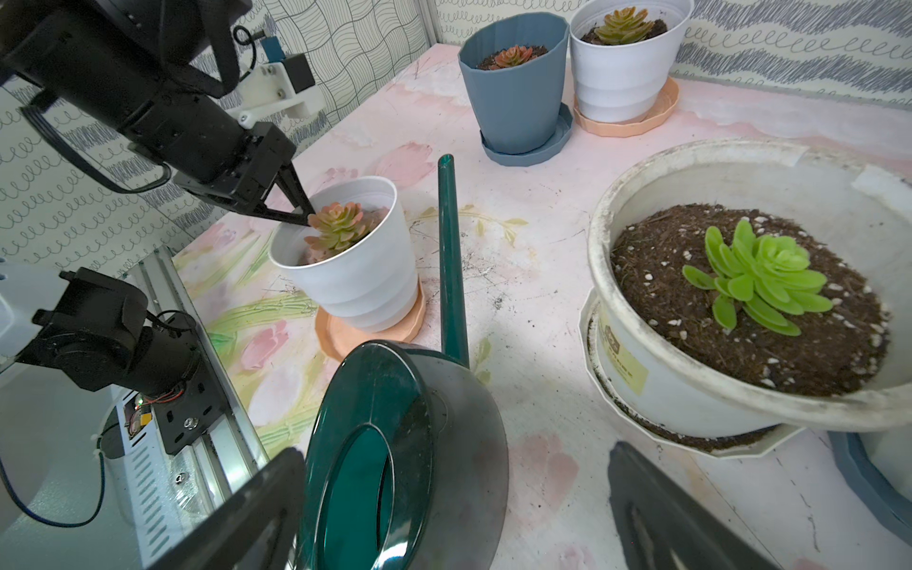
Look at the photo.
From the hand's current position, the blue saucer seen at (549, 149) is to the right.
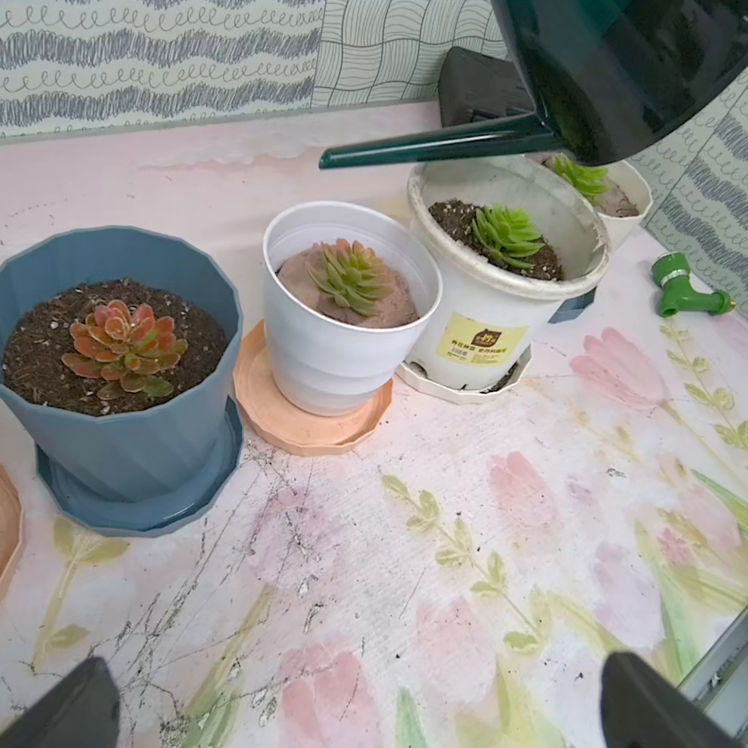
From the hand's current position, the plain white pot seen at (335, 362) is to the left.
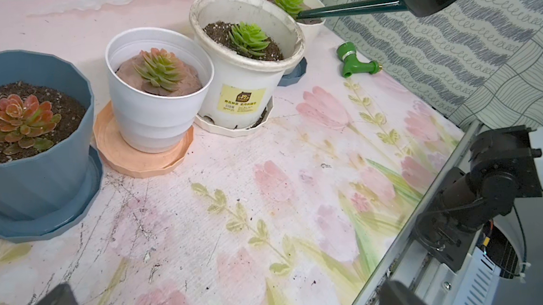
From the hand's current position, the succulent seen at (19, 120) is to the left.
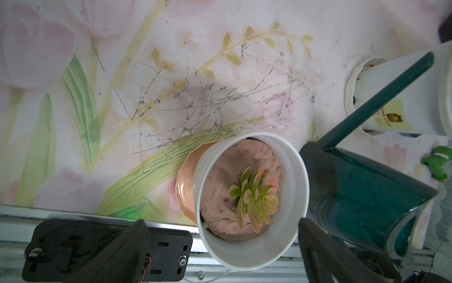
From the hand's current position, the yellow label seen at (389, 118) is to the right.
